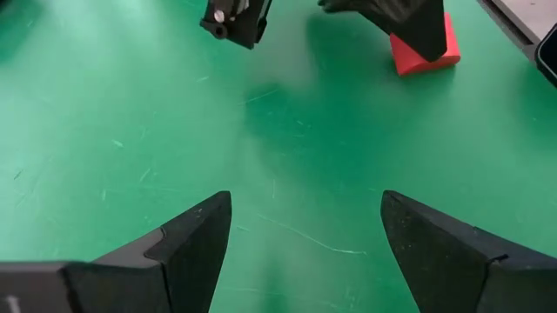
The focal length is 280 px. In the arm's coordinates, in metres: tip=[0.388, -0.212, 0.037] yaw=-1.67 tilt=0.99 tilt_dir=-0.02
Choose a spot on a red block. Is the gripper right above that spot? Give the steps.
Red block: at (411, 63)
Going straight down, the gripper lands at: (310, 241)
Offset right in the picture ≈ 0.069 m
Offset up in the picture ≈ 0.102 m
Picture right, in the arm's axes = (cos(yaw), sin(yaw)) = (cos(-1.67), sin(-1.67)) = (-0.099, -0.995)
Picture up, in the arm's axes = (-sin(yaw), cos(yaw)) = (0.995, -0.099)
Move = offset right × picture right + offset up × picture up = 0.069 × (-0.099, -0.995) + 0.102 × (0.995, -0.099) = (0.095, -0.079) m
Goal = tip + move = (0.388, -0.212) + (0.095, -0.079) = (0.483, -0.291) m
Distance to move = √(0.095² + (-0.079)²) = 0.124 m
Lined up (within 0.02 m)? 0.124 ≥ 0.02, so no
